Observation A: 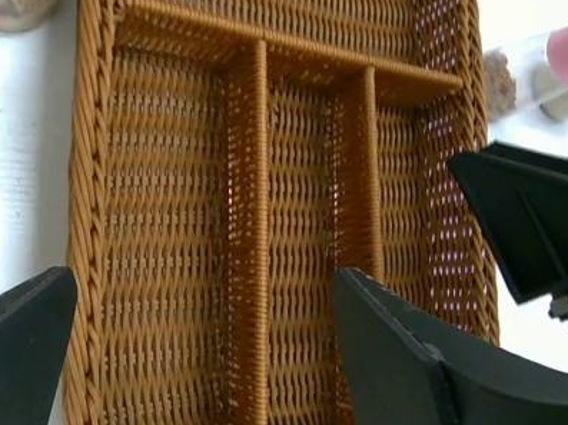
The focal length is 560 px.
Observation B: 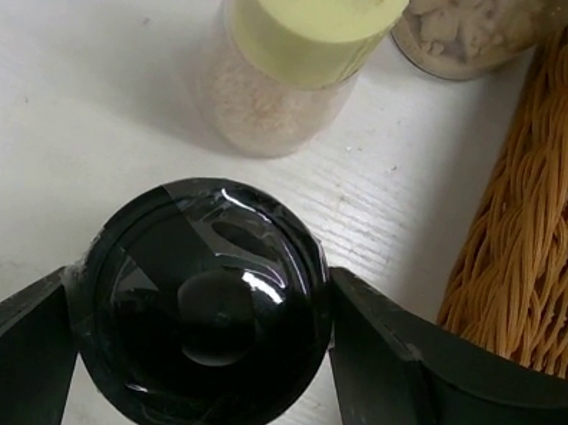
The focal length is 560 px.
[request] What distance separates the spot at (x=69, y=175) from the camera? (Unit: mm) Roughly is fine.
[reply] 231
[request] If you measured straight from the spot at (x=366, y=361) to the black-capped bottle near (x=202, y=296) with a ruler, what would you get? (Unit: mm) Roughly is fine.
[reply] 34
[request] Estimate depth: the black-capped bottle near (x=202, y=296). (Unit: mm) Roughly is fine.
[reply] 113
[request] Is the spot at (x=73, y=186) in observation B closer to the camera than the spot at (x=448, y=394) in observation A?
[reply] Nope.
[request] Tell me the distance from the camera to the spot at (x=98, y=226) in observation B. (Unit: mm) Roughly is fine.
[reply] 231
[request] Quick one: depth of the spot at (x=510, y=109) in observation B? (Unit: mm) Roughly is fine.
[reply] 273
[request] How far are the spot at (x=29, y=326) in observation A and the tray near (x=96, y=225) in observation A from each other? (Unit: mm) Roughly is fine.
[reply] 161
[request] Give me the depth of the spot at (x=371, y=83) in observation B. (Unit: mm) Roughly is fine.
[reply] 261
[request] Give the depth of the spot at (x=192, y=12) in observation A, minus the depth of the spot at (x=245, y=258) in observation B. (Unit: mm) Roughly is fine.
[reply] 178
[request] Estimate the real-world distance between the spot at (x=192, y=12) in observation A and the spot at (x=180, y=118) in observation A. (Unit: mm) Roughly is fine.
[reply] 72
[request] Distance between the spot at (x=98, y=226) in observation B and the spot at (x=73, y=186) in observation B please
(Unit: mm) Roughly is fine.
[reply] 20
